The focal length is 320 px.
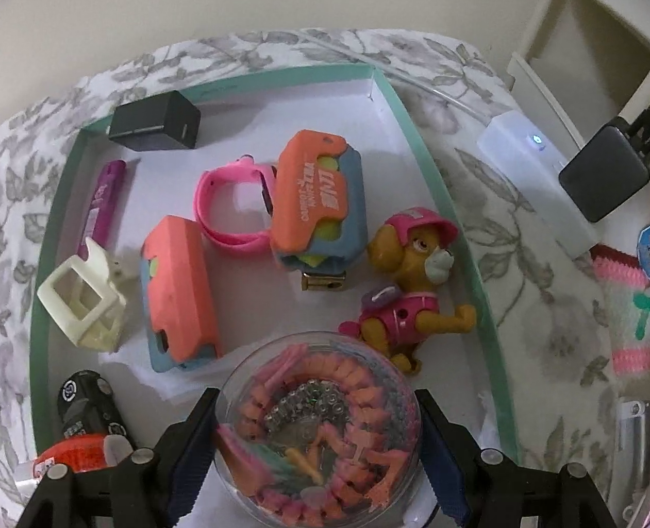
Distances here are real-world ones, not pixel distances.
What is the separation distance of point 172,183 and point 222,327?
102 millimetres

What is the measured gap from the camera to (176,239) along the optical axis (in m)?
0.129

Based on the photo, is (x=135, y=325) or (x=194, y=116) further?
(x=194, y=116)

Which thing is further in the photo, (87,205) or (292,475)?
(87,205)

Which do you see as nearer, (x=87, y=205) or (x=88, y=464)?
(x=88, y=464)

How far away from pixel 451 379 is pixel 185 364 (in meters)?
0.126

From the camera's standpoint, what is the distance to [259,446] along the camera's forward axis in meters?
0.084

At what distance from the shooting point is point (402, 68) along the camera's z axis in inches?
9.89

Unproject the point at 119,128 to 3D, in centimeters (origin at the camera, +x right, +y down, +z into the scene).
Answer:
(-12.7, -9.2, 15.7)

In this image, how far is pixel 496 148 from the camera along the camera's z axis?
0.196 metres

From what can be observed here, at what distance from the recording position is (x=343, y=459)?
0.080 m

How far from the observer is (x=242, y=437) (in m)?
0.085

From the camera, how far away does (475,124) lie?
0.223m

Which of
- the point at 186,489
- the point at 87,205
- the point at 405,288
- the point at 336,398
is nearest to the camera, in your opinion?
the point at 186,489

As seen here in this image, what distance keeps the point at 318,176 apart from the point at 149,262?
88 mm

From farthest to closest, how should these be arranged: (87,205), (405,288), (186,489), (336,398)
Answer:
(87,205) > (405,288) > (336,398) > (186,489)

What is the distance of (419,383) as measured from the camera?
0.136 m

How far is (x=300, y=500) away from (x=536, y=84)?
1.481 ft

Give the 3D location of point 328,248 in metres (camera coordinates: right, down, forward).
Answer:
(0.001, -0.006, 0.123)

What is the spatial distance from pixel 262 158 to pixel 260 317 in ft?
0.331

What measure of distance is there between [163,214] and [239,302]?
0.077m

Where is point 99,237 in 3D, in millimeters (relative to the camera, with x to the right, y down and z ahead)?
(-133, -21, 154)

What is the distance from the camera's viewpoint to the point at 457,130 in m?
0.216
